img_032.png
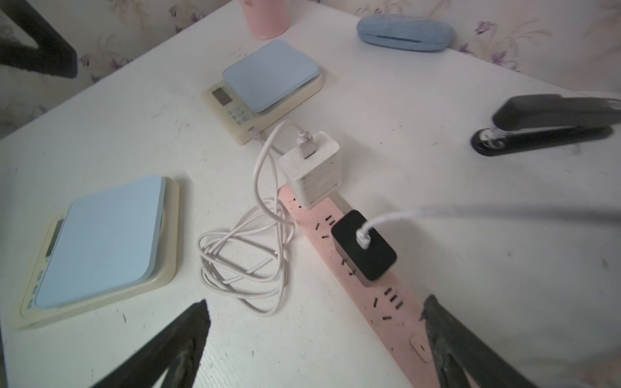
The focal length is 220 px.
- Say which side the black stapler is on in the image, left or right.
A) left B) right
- B
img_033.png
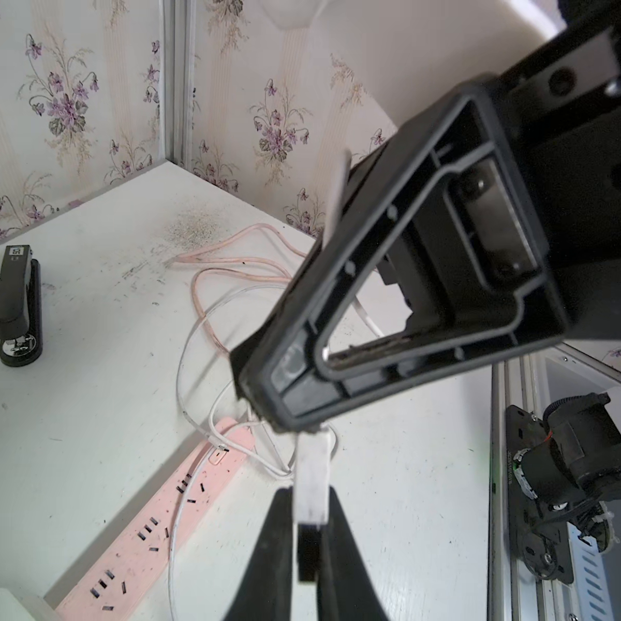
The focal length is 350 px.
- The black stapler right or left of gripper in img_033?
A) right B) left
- B
